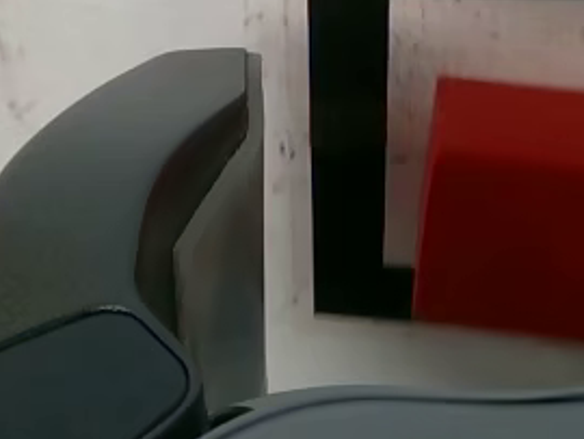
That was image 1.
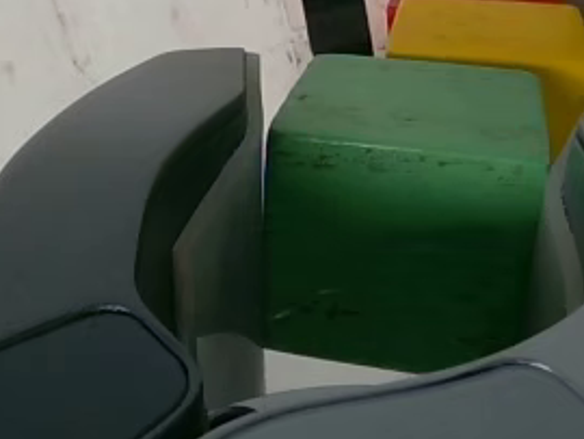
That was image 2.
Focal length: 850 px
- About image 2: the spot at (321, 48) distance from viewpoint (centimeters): 25.4
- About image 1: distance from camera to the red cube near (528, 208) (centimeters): 16.5
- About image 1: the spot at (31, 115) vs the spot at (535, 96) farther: spot at (31, 115)
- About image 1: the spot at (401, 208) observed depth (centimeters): 21.3
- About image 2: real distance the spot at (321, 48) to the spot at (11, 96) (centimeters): 11.0
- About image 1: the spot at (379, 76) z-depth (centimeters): 19.6
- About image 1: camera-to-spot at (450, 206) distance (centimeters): 16.7
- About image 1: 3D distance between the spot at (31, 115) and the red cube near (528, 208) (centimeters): 12.8
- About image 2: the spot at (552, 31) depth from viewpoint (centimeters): 16.6
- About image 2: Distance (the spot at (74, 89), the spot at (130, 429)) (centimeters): 22.7
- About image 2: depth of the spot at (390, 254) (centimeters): 11.7
